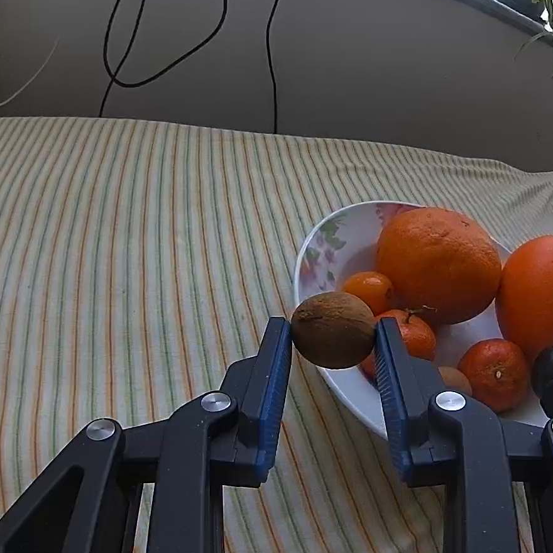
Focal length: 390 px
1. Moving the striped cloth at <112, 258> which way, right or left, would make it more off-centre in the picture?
Left.
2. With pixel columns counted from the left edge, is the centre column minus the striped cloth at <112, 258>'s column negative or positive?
Positive.
